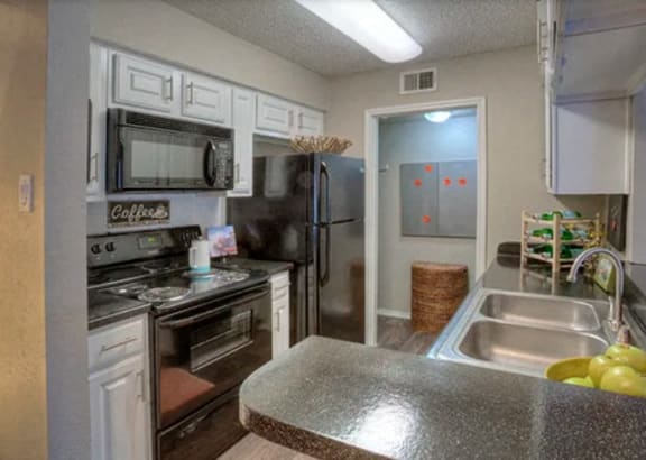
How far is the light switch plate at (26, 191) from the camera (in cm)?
144.6
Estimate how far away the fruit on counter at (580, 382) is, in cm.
75.3
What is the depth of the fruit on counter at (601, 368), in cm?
74.9
